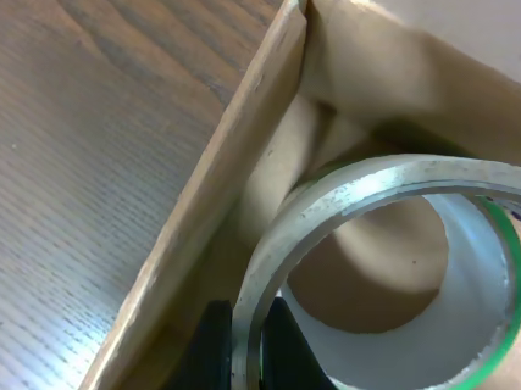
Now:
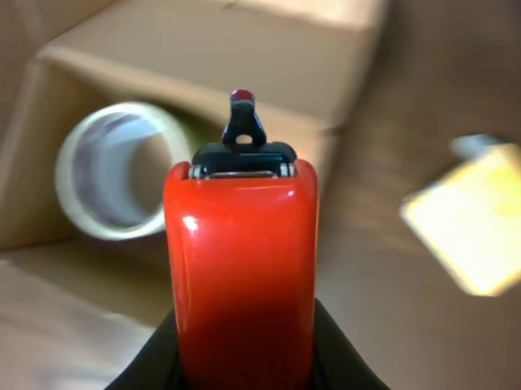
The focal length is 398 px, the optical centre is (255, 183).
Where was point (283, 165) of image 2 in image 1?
moved
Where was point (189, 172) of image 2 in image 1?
moved
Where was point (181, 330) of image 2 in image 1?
on the gripper
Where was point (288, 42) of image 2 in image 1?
out of view
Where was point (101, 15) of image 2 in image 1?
out of view
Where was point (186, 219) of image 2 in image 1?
moved
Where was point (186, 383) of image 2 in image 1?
on the gripper
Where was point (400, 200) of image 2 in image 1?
out of view
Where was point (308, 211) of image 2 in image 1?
moved
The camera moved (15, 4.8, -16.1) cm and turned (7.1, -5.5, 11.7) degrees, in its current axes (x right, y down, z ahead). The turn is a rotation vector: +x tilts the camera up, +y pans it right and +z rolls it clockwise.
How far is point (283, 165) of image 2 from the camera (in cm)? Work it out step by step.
In image 1: it moved, so can't triangulate
Depth by eye ~ 6.8 cm
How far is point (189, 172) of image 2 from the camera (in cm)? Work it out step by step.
In image 1: it moved, so can't triangulate
Depth by eye ~ 6.6 cm
